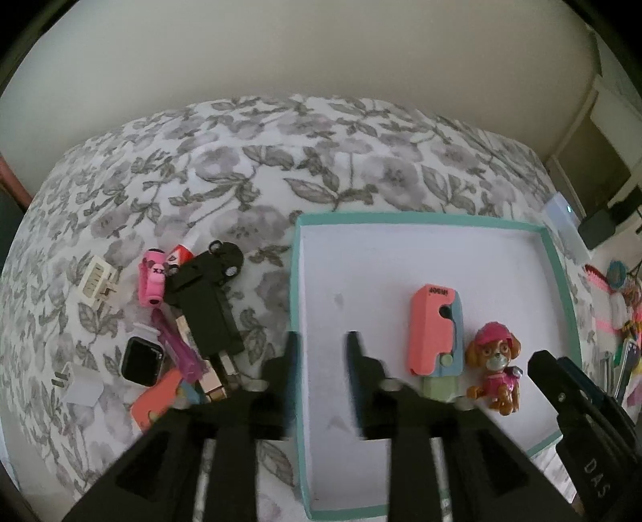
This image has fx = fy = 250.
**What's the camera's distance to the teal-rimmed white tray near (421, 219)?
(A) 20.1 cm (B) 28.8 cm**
(A) 20.1 cm

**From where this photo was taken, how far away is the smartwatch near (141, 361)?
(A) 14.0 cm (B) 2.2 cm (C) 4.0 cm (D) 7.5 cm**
(A) 14.0 cm

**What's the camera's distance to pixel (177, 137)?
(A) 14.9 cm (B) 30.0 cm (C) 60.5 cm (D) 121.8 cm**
(B) 30.0 cm

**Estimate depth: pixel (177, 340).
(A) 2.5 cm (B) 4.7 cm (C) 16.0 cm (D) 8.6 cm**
(C) 16.0 cm

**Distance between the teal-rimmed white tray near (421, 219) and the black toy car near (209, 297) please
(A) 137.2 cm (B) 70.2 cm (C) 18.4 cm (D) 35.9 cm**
(C) 18.4 cm

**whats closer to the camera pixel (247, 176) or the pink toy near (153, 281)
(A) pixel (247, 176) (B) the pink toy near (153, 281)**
(B) the pink toy near (153, 281)

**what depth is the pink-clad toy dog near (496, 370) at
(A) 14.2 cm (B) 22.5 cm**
(A) 14.2 cm

